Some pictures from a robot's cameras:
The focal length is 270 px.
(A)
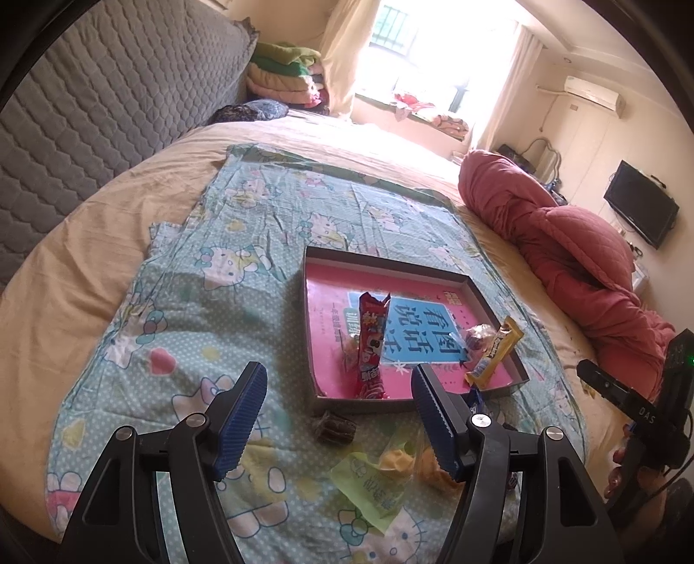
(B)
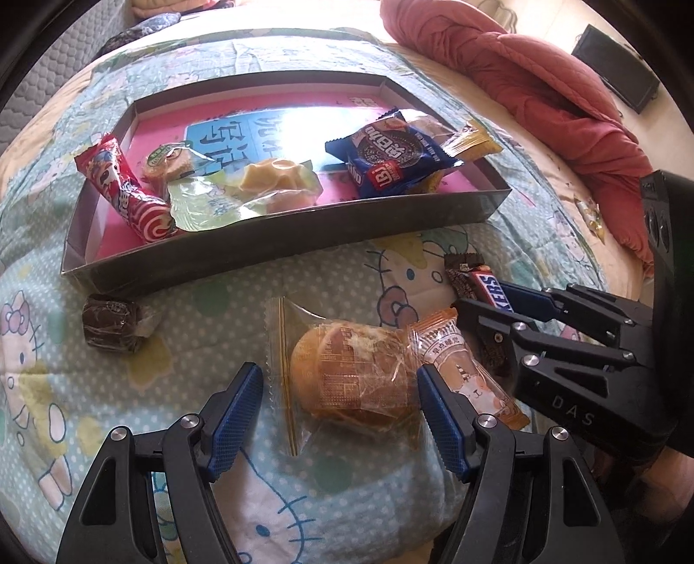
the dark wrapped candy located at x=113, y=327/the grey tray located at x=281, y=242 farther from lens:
The grey tray
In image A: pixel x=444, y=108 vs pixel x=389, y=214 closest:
Pixel x=389, y=214
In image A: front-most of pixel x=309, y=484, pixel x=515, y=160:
Pixel x=309, y=484
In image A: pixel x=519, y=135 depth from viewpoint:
2336 mm
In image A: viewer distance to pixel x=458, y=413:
79 mm
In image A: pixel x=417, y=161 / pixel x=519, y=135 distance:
2563 mm
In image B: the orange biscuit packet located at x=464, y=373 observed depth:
115 mm
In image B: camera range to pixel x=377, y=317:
139 mm
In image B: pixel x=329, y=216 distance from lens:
126 mm
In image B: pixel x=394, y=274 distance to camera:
153 mm
